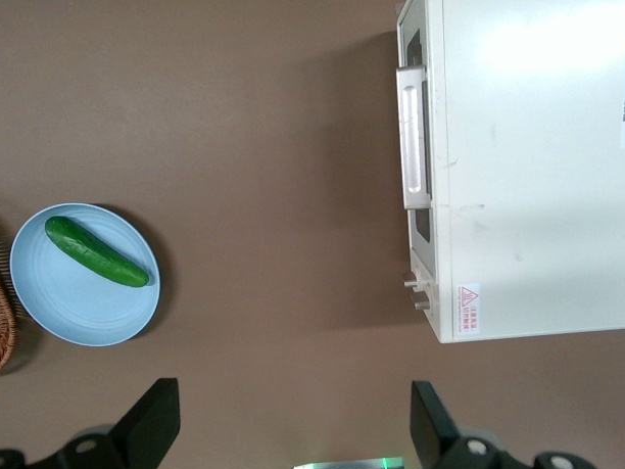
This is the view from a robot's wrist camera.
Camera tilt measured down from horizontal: 77 deg
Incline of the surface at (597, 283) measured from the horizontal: 1 deg
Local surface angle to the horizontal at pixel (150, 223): 0 deg
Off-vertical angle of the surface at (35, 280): 72 deg
